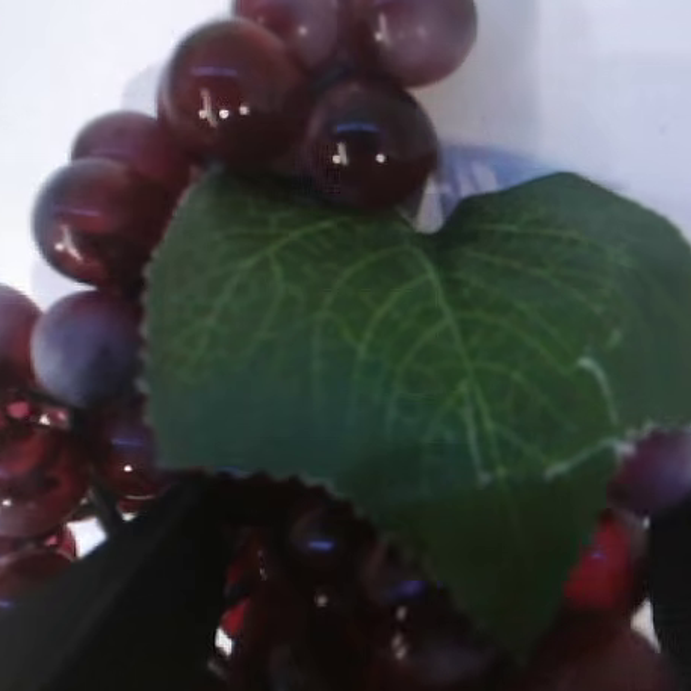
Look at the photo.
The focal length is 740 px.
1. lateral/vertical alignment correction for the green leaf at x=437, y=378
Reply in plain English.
Just 0.0 cm right and 3.7 cm up.
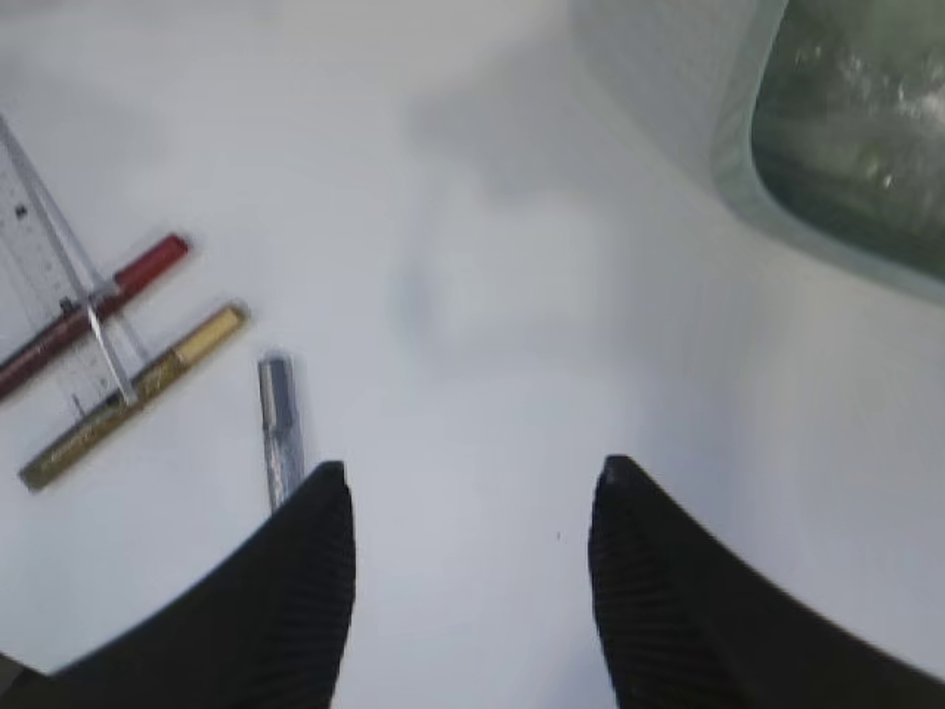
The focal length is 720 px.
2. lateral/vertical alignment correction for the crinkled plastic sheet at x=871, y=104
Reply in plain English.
Just 17.7 cm right and 3.0 cm up.
